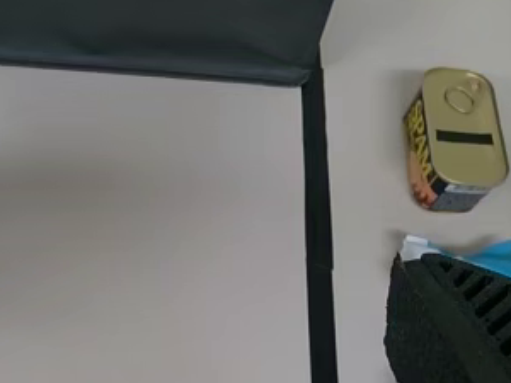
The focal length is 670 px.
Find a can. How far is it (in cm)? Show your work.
Pixel: (457, 164)
Endpoints: (449, 69), (462, 211)
Size in pixels = √((462 - 449)² + (211 - 69)²) = 143 px
Real size ≈ 10.7 cm
Depth = focal length × real size / size in pixels = 670 × 10.7 / 143 = 50.1 cm
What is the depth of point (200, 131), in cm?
51.2
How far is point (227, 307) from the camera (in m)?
0.455
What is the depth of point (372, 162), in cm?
51.1
